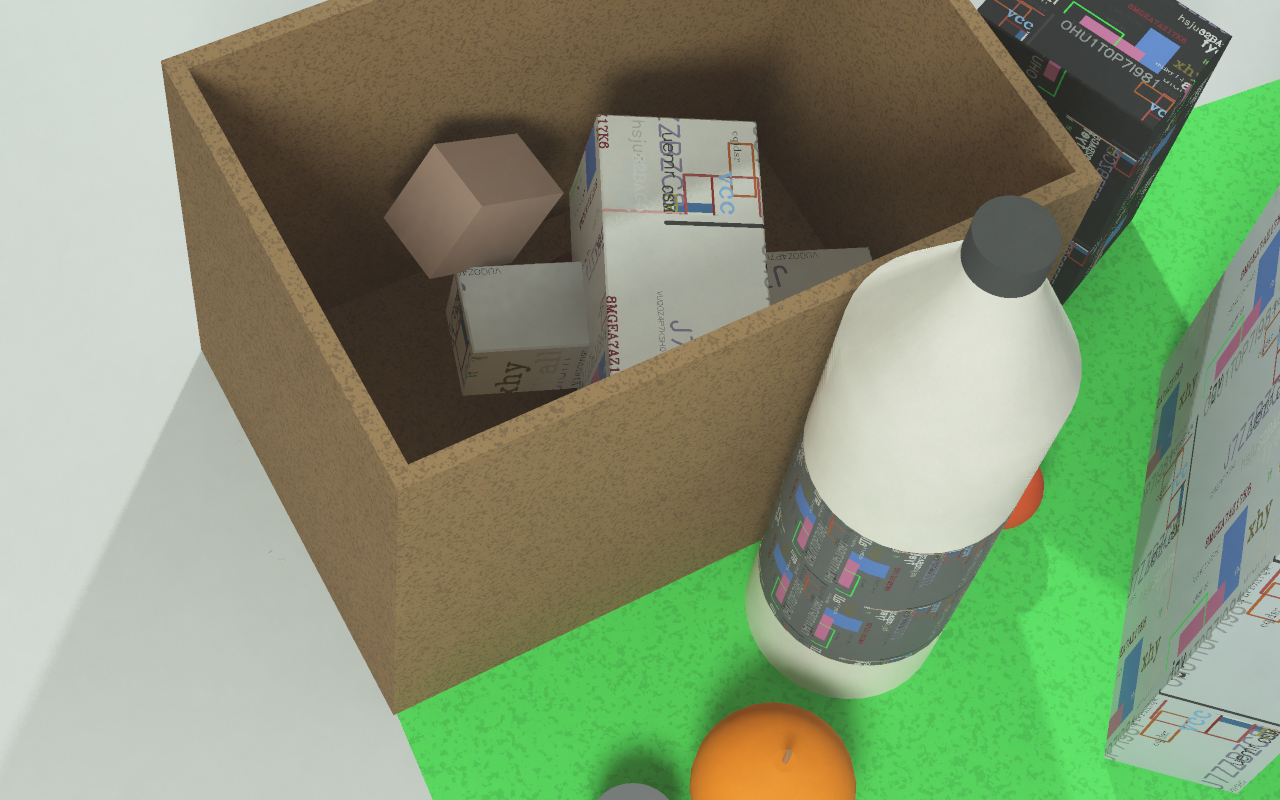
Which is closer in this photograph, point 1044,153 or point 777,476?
point 1044,153

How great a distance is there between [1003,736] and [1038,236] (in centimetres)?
32.2

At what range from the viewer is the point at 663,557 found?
0.961 m

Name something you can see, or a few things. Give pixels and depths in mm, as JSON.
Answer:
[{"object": "box", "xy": [665, 234], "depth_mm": 919}, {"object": "block", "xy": [472, 204], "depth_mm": 913}]

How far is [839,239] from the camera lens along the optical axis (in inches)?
42.01

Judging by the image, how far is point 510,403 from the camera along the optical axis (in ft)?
3.368

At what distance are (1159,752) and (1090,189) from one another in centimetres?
25.9

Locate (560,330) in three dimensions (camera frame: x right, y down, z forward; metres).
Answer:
(-0.034, -0.030, 0.944)

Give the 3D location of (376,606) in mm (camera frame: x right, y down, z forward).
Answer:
(-105, 82, 885)

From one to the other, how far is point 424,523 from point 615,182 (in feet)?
0.649

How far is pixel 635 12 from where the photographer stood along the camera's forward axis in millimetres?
961

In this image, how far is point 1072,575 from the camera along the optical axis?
101.8cm

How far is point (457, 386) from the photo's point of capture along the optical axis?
3.372 ft

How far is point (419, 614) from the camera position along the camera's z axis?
2.848ft

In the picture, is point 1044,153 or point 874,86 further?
point 874,86

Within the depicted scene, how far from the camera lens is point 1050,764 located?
0.973m

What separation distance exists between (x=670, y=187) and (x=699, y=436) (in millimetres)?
122

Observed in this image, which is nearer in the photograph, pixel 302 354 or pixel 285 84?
pixel 302 354
